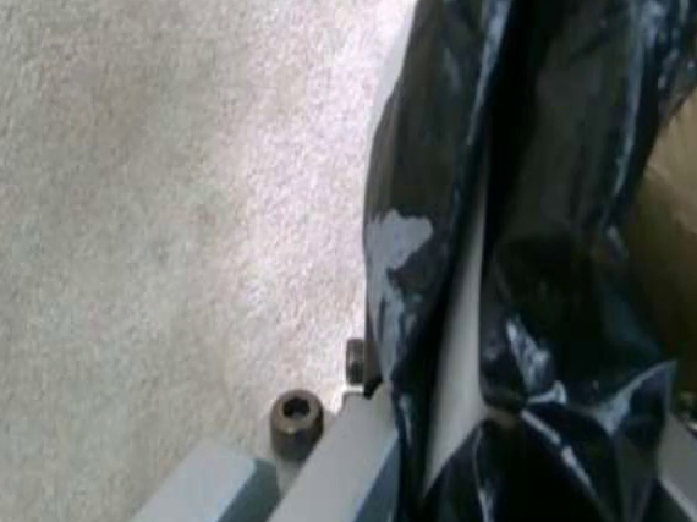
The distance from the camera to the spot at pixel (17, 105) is 34.2 cm.
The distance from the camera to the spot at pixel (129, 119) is 38.5 cm.
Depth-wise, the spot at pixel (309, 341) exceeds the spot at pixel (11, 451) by 15.7 cm.
